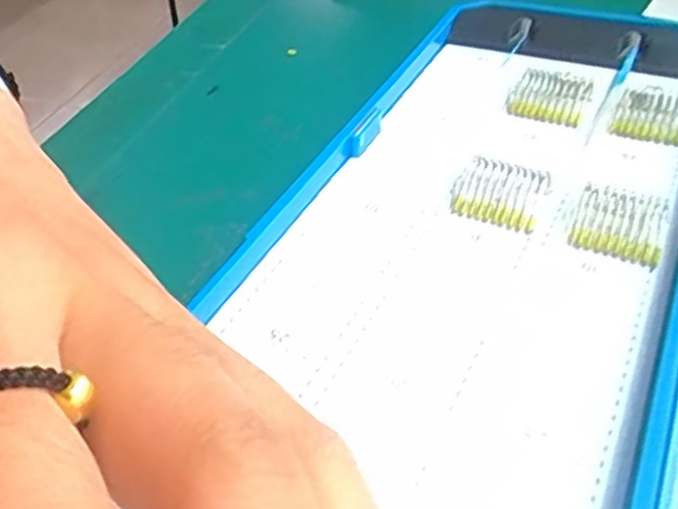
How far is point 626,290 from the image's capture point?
0.18 m

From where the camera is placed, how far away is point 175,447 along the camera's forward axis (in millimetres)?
77

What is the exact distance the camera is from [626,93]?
9.50 inches

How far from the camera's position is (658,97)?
0.24 meters

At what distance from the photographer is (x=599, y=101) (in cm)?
24.1

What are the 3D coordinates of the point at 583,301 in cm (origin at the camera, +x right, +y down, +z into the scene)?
(5.5, 1.0, 18.9)

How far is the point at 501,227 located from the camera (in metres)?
0.19

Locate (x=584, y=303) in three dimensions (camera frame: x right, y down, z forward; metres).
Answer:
(0.055, 0.011, 0.188)

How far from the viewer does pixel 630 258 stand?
7.20 inches

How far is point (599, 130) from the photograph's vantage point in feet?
0.76

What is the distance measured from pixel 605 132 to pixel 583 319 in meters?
0.07

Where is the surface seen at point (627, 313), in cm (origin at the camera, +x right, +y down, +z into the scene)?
(6.3, 1.3, 18.3)

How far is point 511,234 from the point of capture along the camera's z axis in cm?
19.2
